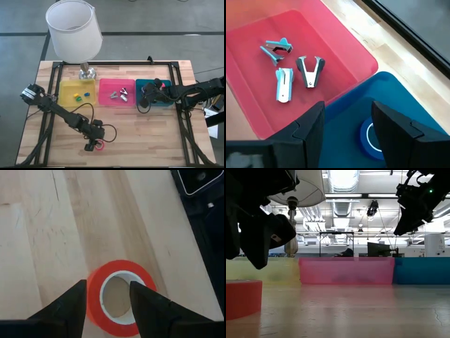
Lining my fingers up with the roll seen at x=120, y=298 takes a sideways move of 1.4 centimeters right.
Only counting the approach direction, the roll seen at x=120, y=298 is forward of the fingertip plane by 3.4 centimeters.
